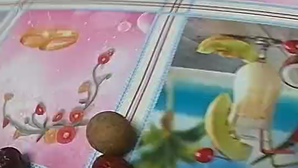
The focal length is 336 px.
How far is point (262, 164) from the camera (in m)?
0.147
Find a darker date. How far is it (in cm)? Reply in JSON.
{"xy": [3, 163], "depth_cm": 17.1}
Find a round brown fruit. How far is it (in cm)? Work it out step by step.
Position in the image: (110, 133)
Edge pixels: (90, 119), (131, 149)
Apparent size = √((131 − 90)² + (149 − 119)²) = 51 px
Actual size ≈ 2.5 cm
Distance from the camera = focal length × actual size / apparent size = 336 × 2.5 / 51 = 16.5 cm
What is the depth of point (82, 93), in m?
0.205
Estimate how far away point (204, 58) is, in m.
0.196
